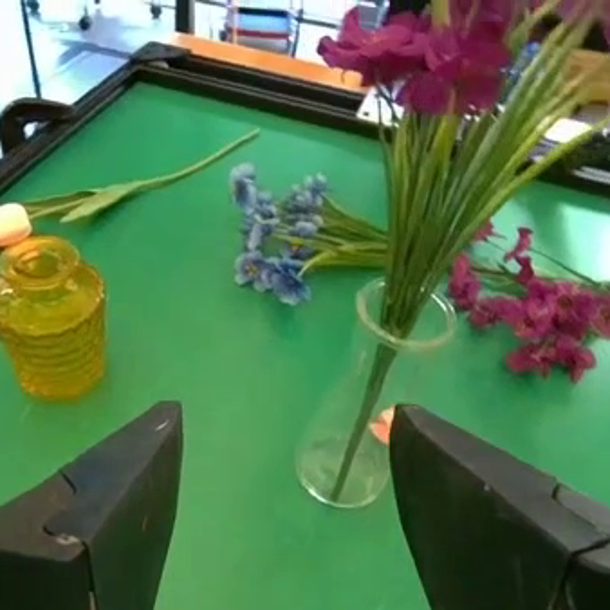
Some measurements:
Operator: After the blue flower at [255, 268] and the yellow vase trade places, the blue flower at [255, 268] ends up on which side of where it started in the image, right or left?
Robot: Left.
Operator: Should I tell a person facing the camera to turn to their right from the blue flower at [255, 268] to find the yellow vase?
Robot: Yes.
